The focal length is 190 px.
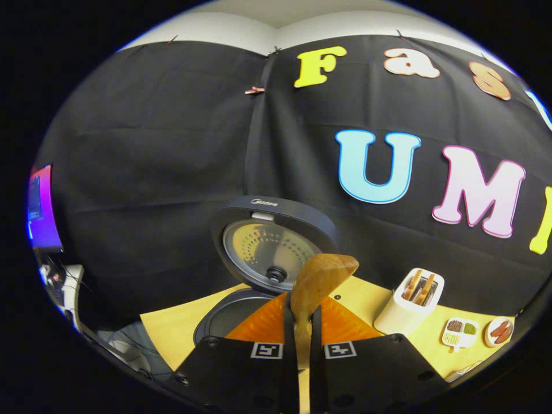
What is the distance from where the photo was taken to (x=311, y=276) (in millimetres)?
94

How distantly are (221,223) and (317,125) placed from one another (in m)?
0.679

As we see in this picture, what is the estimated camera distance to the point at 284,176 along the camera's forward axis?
2.918 ft

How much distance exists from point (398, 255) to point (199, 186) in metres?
1.159

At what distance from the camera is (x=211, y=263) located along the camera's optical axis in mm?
1170

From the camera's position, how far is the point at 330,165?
0.743 meters

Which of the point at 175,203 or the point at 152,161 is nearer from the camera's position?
the point at 152,161

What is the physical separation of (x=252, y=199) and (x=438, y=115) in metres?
0.717

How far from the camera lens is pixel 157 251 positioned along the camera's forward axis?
2.906 ft

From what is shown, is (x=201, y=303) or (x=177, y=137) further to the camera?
(x=177, y=137)

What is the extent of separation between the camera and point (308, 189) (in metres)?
0.814

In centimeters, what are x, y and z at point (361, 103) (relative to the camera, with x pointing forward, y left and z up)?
(57.1, -32.0, 47.9)

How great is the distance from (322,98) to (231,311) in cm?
91.5

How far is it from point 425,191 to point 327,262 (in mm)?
636

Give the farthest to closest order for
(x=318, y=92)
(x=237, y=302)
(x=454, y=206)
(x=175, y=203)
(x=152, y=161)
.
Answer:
(x=175, y=203)
(x=152, y=161)
(x=318, y=92)
(x=454, y=206)
(x=237, y=302)

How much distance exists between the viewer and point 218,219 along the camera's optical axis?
0.884 ft

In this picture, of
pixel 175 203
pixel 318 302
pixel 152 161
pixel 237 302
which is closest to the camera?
pixel 318 302

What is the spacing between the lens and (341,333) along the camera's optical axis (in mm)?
70

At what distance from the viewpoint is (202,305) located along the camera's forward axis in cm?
45.9

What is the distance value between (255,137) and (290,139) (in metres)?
0.258

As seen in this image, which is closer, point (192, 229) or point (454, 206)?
point (454, 206)

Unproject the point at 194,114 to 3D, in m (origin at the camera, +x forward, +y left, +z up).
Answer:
(0.881, 0.504, 0.613)

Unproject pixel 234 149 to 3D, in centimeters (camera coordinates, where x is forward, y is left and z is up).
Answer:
(99.1, 24.1, 37.0)
